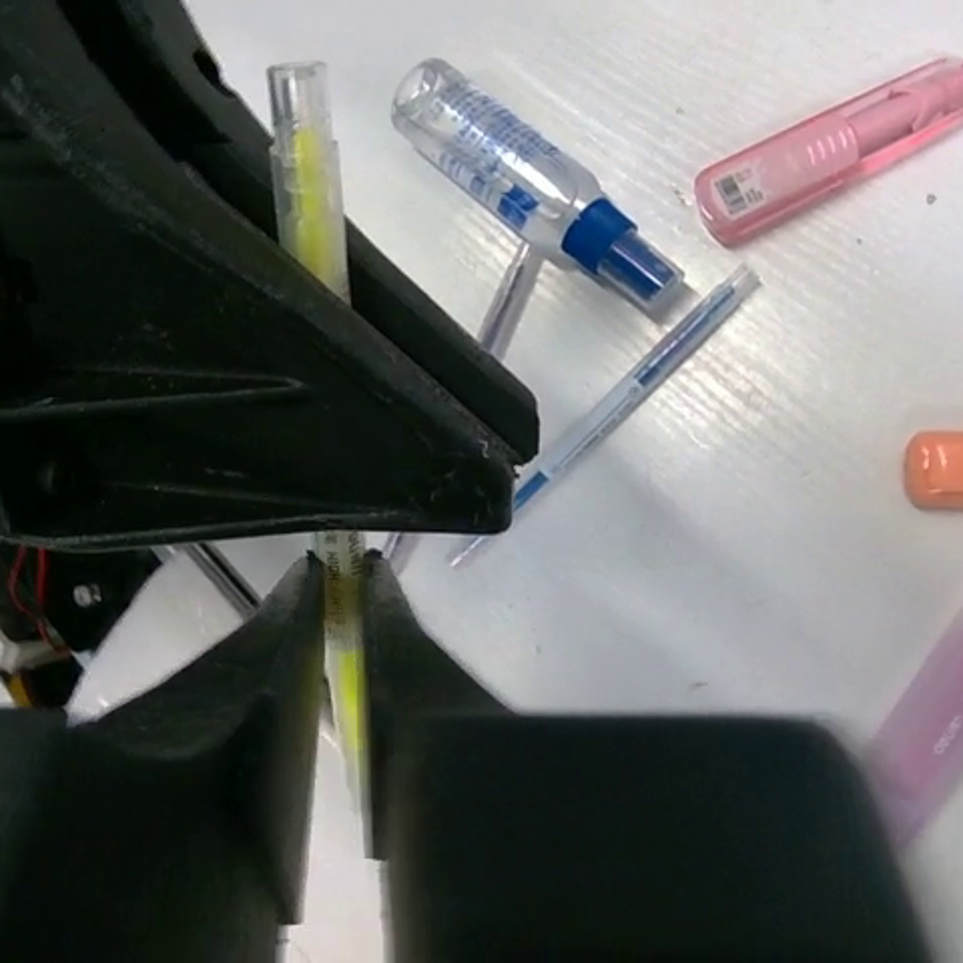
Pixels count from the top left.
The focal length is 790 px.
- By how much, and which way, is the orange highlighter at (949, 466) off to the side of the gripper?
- 18.0 centimeters to the right
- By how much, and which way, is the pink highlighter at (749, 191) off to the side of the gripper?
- 13.1 centimeters to the right
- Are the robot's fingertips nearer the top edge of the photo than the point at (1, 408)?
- no
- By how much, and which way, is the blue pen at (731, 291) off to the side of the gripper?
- 13.0 centimeters to the right
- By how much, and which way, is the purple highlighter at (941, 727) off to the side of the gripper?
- 18.1 centimeters to the right
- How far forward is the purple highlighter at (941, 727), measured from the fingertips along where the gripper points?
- 1.5 centimeters
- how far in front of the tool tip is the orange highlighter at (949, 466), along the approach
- 7.4 centimeters
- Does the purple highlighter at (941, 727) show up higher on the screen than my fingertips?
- no
